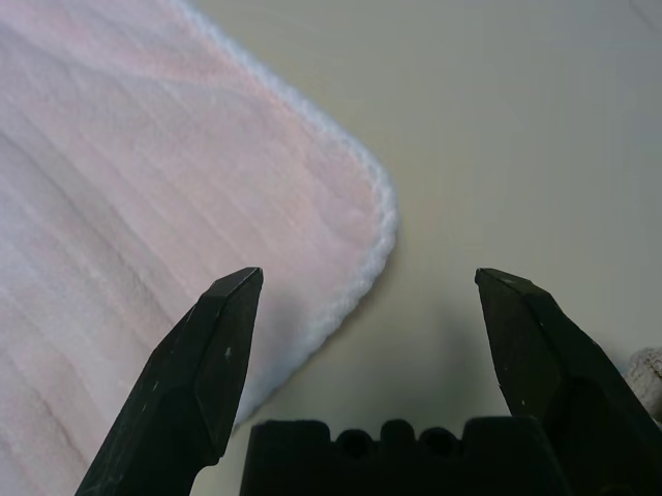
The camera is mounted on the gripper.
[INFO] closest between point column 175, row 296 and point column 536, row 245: Point column 175, row 296.
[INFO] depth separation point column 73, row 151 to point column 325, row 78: 1.8 inches.
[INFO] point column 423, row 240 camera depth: 7.6 inches.
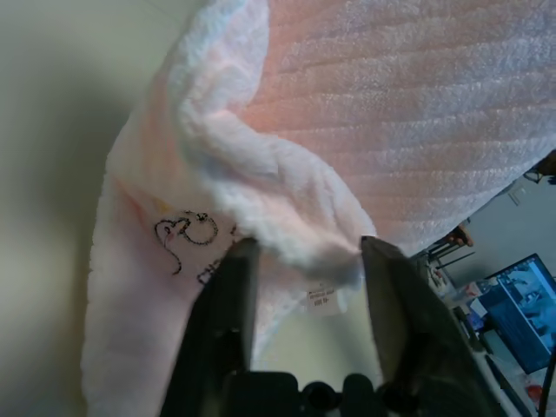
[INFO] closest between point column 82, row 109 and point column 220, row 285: Point column 220, row 285.
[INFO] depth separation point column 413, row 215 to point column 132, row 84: 6.0 inches.
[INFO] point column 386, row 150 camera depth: 5.7 inches.
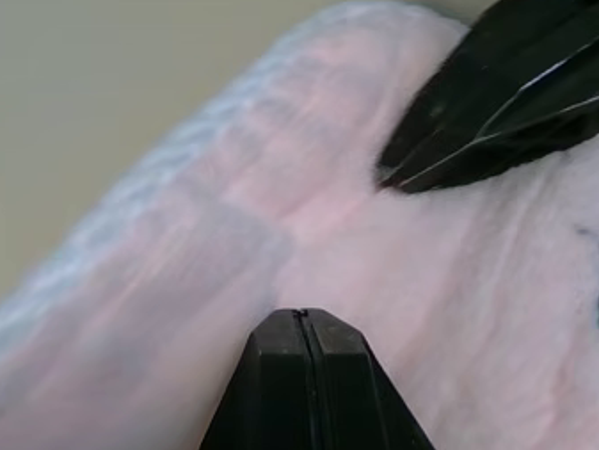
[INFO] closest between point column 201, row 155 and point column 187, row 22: Point column 201, row 155.
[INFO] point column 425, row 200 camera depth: 5.8 inches.
